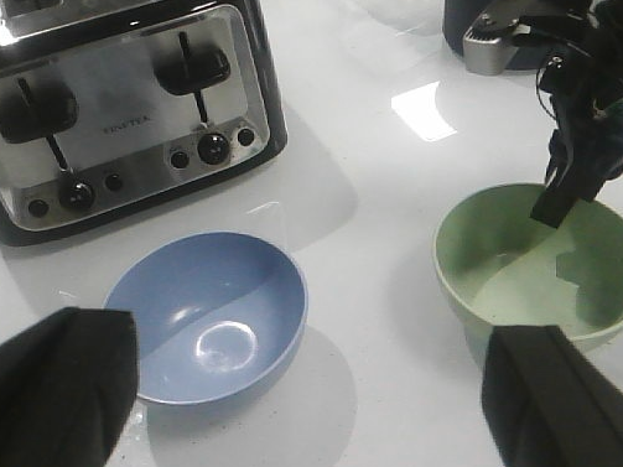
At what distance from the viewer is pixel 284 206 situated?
0.527 metres

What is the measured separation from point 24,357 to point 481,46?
0.305m

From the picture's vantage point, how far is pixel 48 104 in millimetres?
433

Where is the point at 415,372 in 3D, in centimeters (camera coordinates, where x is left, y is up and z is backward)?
(-6.9, -9.2, -40.4)

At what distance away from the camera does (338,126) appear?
59.7 cm

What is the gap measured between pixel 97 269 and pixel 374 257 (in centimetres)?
22.4

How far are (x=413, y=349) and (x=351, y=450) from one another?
0.081m

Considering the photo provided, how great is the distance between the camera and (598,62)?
0.330 m

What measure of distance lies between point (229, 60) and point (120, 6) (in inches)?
3.43

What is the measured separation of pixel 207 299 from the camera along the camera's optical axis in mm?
445

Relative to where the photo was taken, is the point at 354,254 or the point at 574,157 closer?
the point at 574,157

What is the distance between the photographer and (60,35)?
1.360 ft

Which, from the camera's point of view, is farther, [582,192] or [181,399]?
[181,399]

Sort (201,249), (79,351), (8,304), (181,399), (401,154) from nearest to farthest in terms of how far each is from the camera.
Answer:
(79,351), (181,399), (201,249), (8,304), (401,154)

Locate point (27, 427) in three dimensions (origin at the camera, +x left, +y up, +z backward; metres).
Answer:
(0.036, -0.025, -0.079)

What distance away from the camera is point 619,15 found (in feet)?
1.047

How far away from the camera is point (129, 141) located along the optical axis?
48.5 centimetres
